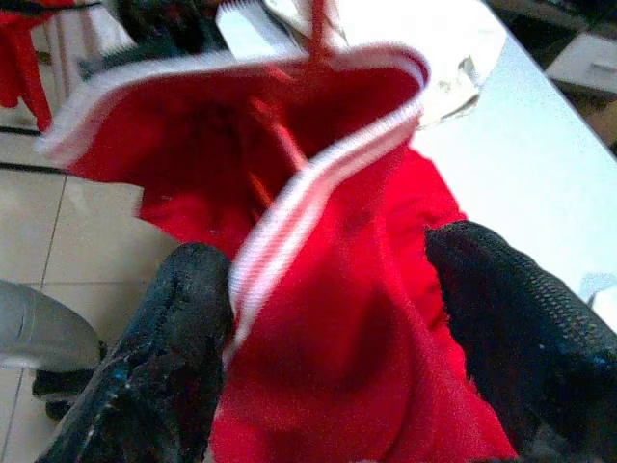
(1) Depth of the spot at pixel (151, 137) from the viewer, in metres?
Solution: ~0.15 m.
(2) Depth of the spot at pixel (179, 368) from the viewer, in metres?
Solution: ~0.06 m.
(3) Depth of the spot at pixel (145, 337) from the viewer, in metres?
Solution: ~0.06 m.
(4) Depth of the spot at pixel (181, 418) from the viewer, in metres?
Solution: ~0.06 m.
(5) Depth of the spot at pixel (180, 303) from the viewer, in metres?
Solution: ~0.07 m.
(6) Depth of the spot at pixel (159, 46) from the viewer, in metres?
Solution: ~0.19 m.
